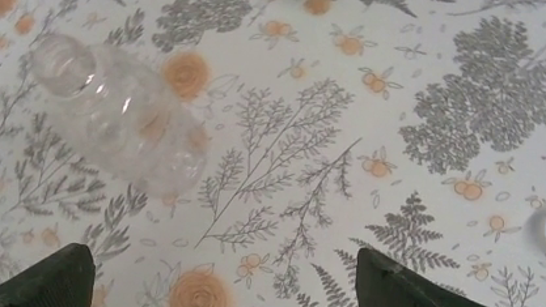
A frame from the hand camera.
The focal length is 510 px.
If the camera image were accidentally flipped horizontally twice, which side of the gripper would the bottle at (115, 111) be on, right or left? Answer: left
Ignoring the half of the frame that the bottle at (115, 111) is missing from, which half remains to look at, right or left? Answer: left
